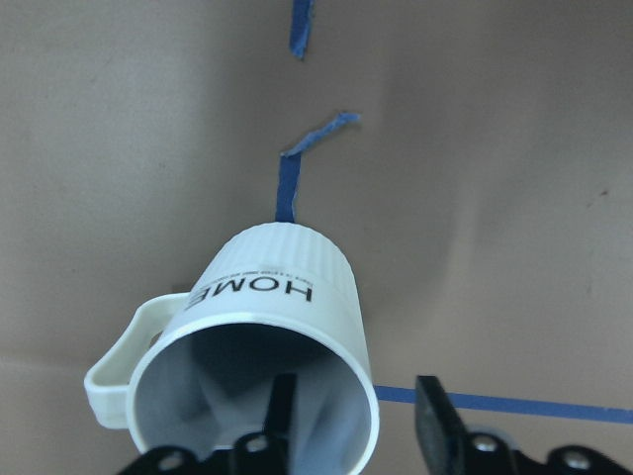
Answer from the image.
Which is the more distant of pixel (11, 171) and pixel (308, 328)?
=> pixel (11, 171)
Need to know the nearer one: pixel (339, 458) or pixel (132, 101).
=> pixel (339, 458)
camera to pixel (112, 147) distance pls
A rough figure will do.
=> 22 centimetres
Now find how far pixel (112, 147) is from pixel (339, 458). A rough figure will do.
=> 17 centimetres
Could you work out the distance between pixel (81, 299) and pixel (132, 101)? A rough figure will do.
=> 11 centimetres
